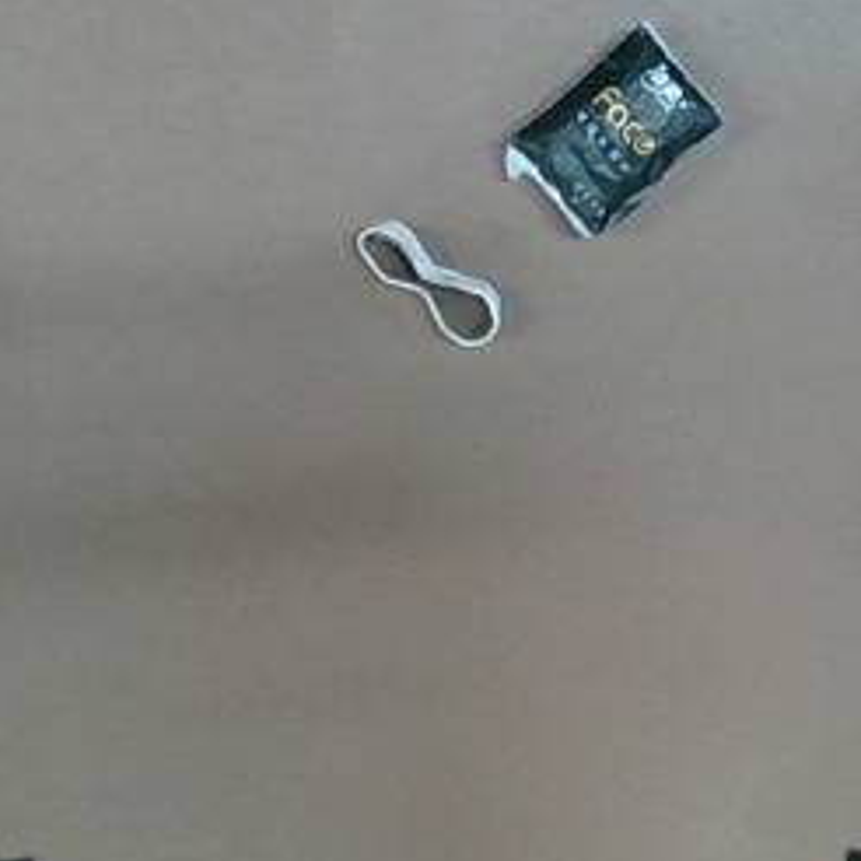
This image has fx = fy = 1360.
<question>What's the black snack packet's width?
A. 74 mm
B. 134 mm
C. 23 mm
D. 41 mm</question>
<answer>A</answer>
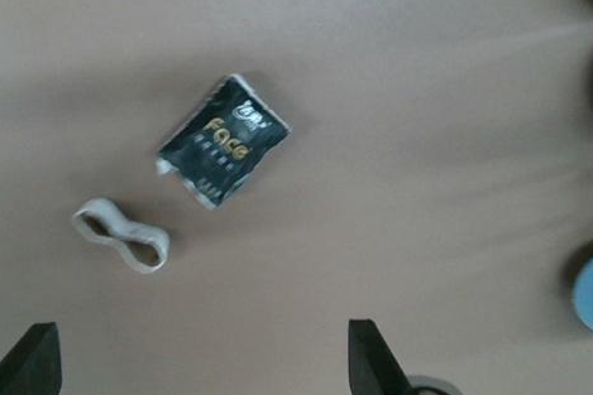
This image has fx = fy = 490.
<question>What's the black printed snack packet's width?
A. 23 mm
B. 35 mm
C. 54 mm</question>
<answer>C</answer>
